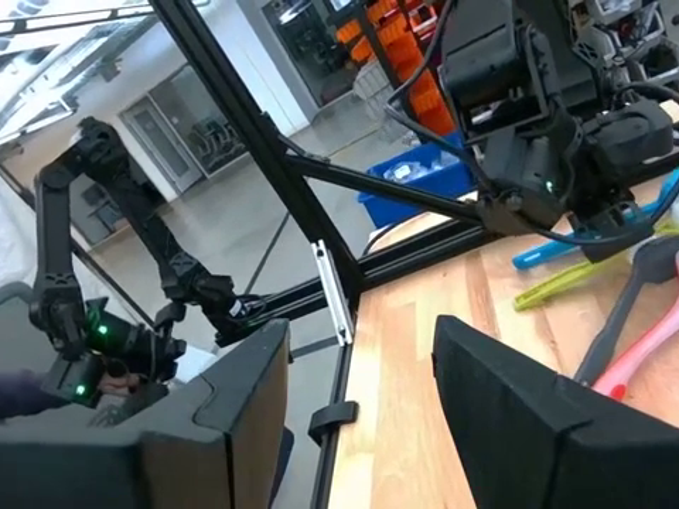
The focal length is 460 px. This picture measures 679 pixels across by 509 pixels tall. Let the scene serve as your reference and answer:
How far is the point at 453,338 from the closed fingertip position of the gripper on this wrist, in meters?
0.03

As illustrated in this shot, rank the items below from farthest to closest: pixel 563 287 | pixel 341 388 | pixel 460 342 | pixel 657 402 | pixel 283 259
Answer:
pixel 283 259, pixel 341 388, pixel 563 287, pixel 657 402, pixel 460 342

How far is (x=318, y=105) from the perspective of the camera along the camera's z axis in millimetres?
5346

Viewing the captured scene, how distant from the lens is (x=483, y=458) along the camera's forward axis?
81 millimetres

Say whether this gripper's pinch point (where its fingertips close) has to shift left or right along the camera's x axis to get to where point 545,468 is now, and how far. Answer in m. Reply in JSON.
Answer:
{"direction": "right", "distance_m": 0.024}

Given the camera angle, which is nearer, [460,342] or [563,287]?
[460,342]

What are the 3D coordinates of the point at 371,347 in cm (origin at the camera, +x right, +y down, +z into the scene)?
(3.9, 11.6, 57.4)

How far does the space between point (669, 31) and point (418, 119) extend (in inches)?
73.67

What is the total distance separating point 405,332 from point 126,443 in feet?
1.79

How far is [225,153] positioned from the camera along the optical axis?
536.6cm

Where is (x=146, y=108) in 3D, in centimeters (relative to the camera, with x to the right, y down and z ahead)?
(-218.6, -165.8, 503.3)

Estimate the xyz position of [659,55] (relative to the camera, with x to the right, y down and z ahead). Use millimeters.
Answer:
(1300, -808, 1918)

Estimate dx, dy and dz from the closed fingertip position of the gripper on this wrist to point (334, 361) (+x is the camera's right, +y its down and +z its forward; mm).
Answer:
(-11, 123, 497)

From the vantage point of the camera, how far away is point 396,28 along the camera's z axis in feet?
7.59

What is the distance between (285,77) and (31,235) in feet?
12.19

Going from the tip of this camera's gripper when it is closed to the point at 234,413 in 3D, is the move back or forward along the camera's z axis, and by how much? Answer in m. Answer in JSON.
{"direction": "back", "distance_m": 0.048}

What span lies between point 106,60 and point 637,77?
4914 mm

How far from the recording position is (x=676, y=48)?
1.87 m

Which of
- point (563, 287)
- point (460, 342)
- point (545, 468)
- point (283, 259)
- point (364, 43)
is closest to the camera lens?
point (545, 468)

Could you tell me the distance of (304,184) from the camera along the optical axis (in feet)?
2.05

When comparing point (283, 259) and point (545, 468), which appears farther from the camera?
point (283, 259)

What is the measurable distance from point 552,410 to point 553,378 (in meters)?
0.01

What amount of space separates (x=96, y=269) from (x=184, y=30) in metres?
2.27

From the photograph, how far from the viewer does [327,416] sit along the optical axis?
1.631 ft

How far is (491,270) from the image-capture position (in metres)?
0.57

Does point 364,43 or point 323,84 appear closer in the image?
point 364,43

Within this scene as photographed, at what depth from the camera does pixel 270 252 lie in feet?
11.29
